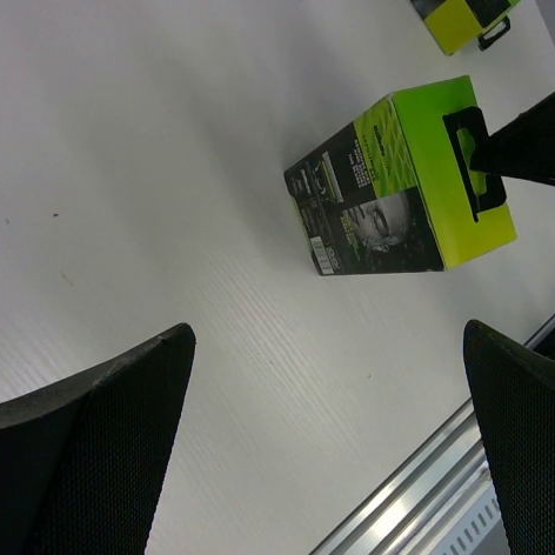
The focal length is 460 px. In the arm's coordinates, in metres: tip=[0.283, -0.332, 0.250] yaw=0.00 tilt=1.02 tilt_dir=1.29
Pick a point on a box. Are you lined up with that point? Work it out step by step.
Box: at (390, 201)
Where the gripper would land if lowered straight down: (203, 321)
Gap right in the picture: about 0.079 m
Gap up in the picture: about 0.069 m
Picture right, in the arm's axes = (cos(yaw), sin(yaw)) = (cos(0.00), sin(0.00)) = (1.000, 0.000)
Picture up, in the arm's axes = (-sin(yaw), cos(yaw)) = (0.000, 1.000)
Move = gap right * picture right + gap up * picture up = 0.079 * (1.000, 0.000) + 0.069 * (0.000, 1.000) = (0.079, 0.069) m
Target = tip + move = (0.283, -0.332) + (0.079, 0.069) = (0.362, -0.263) m
Length of the move = sqrt(0.079^2 + 0.069^2) = 0.105 m
Lined up (within 0.02 m)? 0.105 >= 0.02, so no
